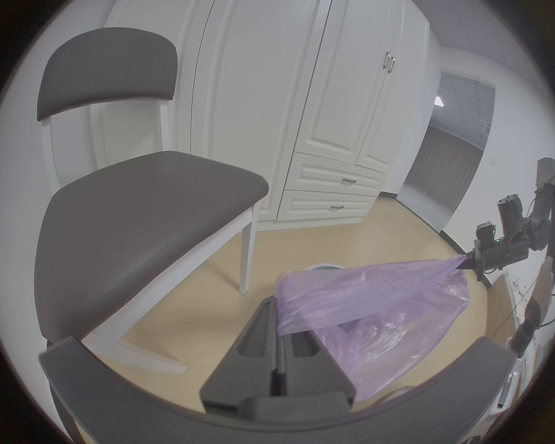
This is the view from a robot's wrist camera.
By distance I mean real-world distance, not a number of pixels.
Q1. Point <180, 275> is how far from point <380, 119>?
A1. Approx. 1017 millimetres

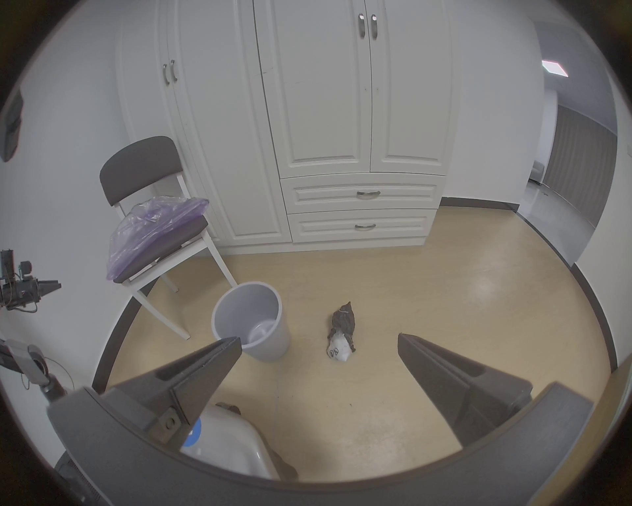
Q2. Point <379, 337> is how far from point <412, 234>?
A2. Approx. 603 millimetres

